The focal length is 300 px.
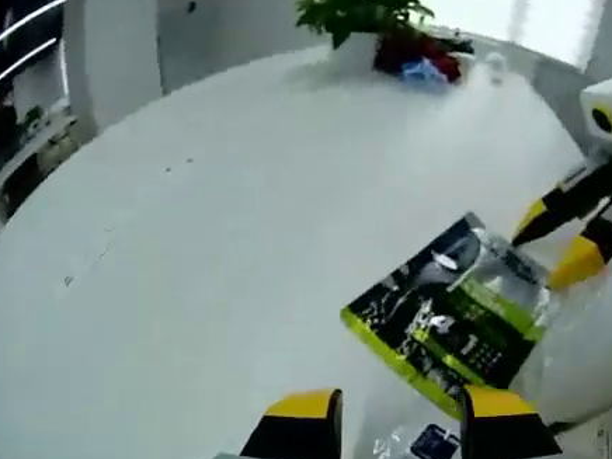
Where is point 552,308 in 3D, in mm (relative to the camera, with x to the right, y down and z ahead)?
(185, 58, 164)

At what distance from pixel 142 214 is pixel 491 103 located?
0.74 metres

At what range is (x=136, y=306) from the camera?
0.721 ft

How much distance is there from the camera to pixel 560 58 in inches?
47.68

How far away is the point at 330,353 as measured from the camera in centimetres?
17.3

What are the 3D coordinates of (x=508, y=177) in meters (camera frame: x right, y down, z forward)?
(0.249, -0.074, 0.308)

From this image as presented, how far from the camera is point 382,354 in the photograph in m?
0.17

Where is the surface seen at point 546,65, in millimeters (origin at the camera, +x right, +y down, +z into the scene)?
(993, -811, 865)

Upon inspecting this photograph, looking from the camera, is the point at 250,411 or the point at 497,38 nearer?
the point at 250,411

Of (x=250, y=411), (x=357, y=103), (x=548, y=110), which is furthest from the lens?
(x=548, y=110)

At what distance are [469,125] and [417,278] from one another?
15.01 inches

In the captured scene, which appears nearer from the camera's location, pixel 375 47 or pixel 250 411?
pixel 250 411

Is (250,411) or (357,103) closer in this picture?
(250,411)

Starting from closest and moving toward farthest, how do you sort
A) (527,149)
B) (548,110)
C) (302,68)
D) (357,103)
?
(527,149), (357,103), (548,110), (302,68)

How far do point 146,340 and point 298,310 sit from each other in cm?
12.4

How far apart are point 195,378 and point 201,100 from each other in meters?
0.70

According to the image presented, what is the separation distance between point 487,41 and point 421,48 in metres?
1.30

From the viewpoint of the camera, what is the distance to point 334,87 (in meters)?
0.63

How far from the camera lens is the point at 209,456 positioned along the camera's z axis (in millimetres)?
130

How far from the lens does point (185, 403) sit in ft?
0.51

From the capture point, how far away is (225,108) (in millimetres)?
580

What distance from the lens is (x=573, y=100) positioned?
0.87 m

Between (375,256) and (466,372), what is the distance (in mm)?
114
